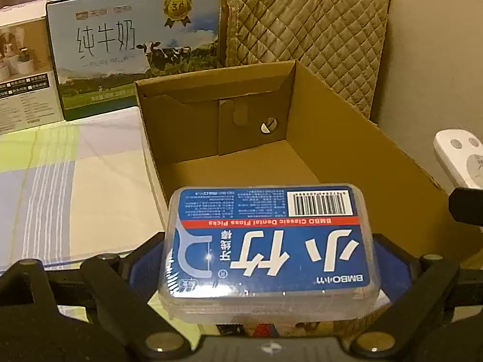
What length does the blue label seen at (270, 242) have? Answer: Maybe 0.071 m.
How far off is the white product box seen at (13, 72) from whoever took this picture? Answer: 0.431 m.
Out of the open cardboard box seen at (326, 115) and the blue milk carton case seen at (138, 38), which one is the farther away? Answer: The more distant is the blue milk carton case.
